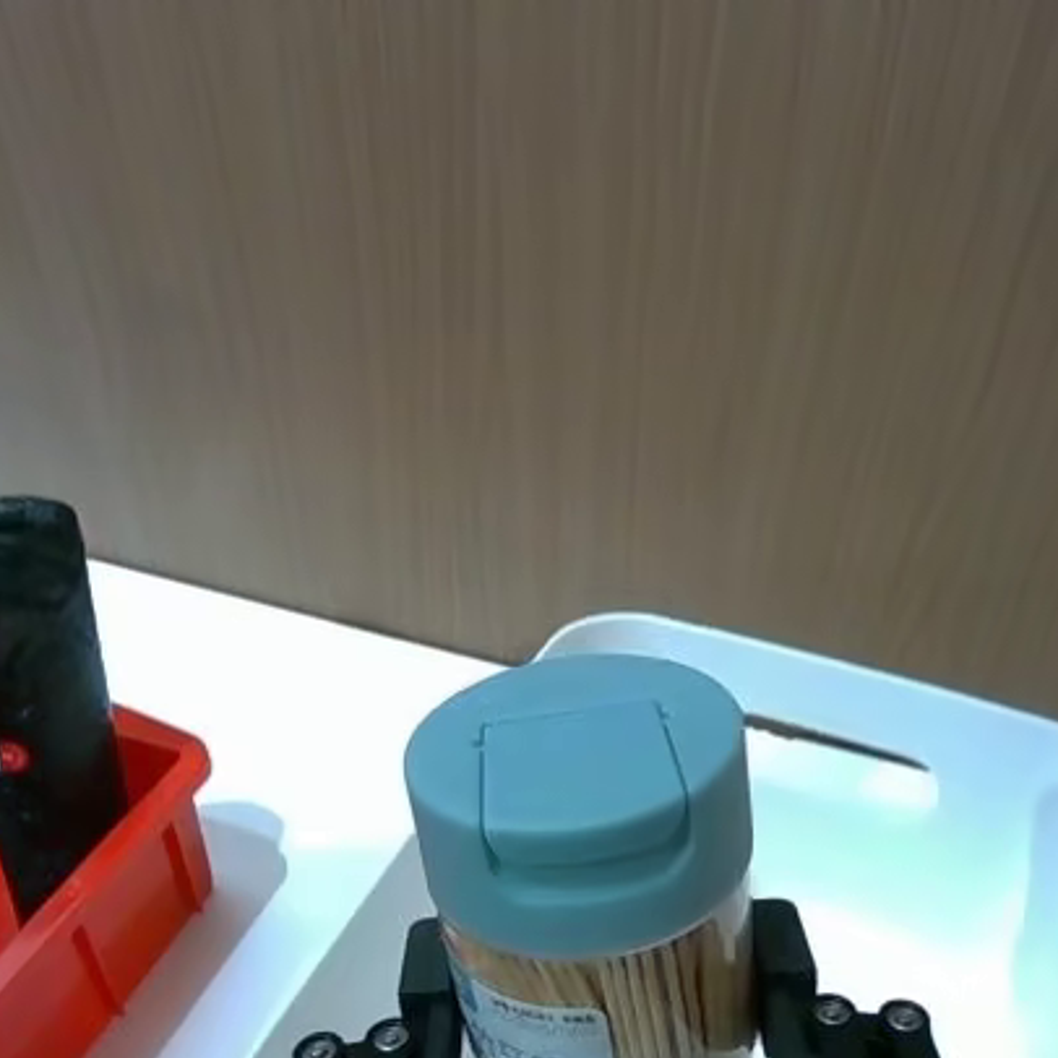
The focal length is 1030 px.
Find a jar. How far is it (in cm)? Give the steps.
Pixel: (577, 783)
Edge pixels: (442, 918), (746, 901)
Apparent span = √((746 - 442)² + (918 - 901)²) = 304 px
Actual span ≈ 4.0 cm
Depth = focal length × actual span / apparent span = 1030 × 4.0 / 304 = 13.6 cm
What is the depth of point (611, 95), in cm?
34.7
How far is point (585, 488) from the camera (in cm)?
44.6
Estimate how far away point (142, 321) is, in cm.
47.3
